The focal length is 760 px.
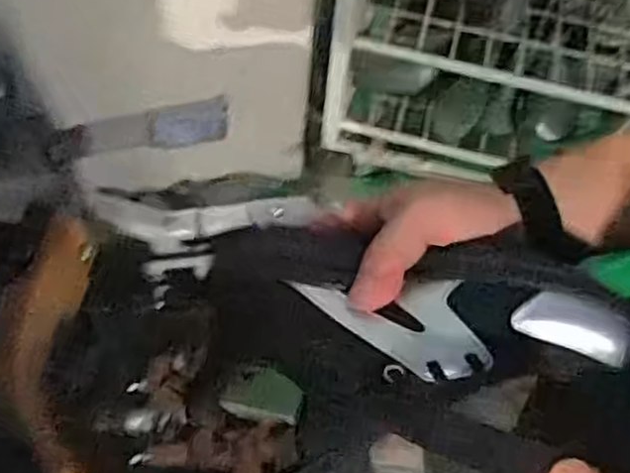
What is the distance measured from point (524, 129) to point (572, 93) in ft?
0.805

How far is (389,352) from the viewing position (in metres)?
0.401

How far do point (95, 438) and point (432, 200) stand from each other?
40.9 centimetres

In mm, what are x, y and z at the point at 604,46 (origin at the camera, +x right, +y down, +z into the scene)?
(507, -333, 1358)

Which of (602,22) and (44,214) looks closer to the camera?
(44,214)

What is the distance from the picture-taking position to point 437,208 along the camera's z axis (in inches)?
16.84

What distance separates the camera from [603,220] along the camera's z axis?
436 millimetres

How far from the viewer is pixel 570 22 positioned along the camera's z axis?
4.352 feet

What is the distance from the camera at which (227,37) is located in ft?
3.903

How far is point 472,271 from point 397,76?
1131mm

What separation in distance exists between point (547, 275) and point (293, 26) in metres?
0.865

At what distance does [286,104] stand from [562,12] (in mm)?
516

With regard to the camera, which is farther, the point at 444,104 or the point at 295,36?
the point at 444,104

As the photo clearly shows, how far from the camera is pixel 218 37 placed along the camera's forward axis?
1.189m

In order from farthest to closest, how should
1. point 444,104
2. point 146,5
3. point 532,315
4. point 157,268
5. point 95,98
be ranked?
point 444,104
point 95,98
point 146,5
point 157,268
point 532,315

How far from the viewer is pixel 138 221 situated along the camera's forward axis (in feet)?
2.272

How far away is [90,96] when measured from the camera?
1.279 metres

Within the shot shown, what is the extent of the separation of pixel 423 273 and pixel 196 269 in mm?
493

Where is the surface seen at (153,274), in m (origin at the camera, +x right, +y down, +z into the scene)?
(-0.184, 0.043, 0.859)

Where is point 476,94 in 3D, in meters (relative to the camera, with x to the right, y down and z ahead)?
(0.306, -0.267, 1.455)

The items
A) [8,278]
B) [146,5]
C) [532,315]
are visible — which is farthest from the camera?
[146,5]

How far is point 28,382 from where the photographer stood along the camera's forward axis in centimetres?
50.7
